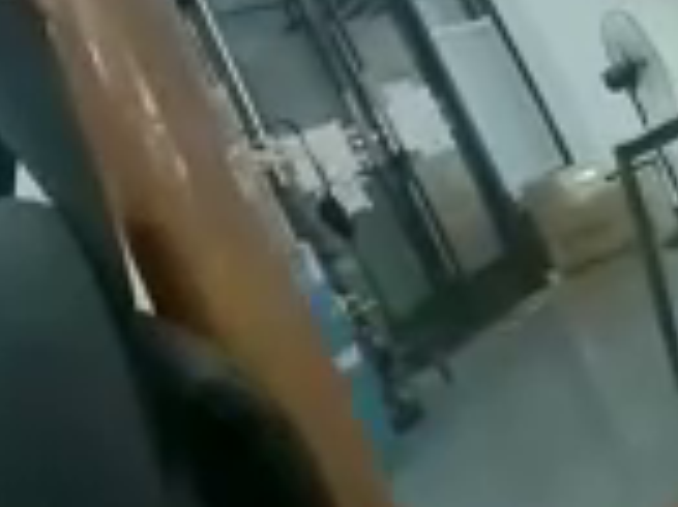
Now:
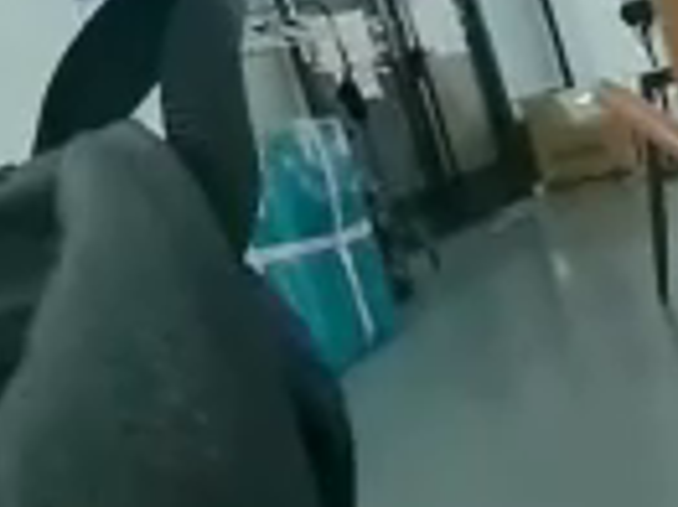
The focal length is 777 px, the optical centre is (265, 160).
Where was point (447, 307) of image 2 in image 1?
[467, 421]
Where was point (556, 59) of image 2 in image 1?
[551, 139]
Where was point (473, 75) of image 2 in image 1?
[464, 170]
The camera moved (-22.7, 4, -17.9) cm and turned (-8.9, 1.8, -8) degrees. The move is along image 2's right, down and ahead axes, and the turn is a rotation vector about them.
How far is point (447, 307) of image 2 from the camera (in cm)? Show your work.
In image 1: (467, 421)
Lens distortion: too large to triangulate
Depth: about 303.9 cm
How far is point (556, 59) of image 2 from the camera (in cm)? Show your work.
In image 1: (551, 139)
Lens distortion: too large to triangulate
Depth: about 555.8 cm
